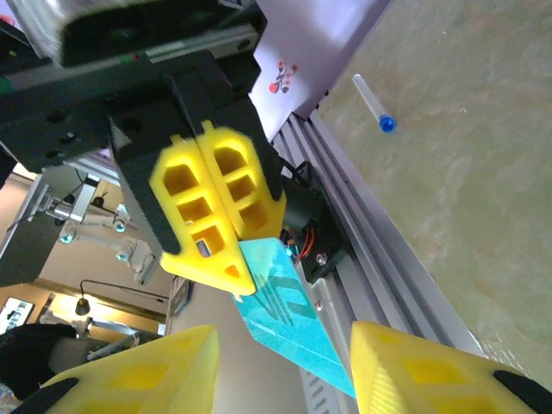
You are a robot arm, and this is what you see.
front-most of the surface at 180,255, the surface at 135,247:
The surface at 180,255.
front-most of the surface at 71,270, the surface at 440,54:
The surface at 440,54.
front-most of the surface at 251,343, the surface at 475,235:
The surface at 475,235.
the surface at 406,213 depth from viewpoint:
0.314 meters.
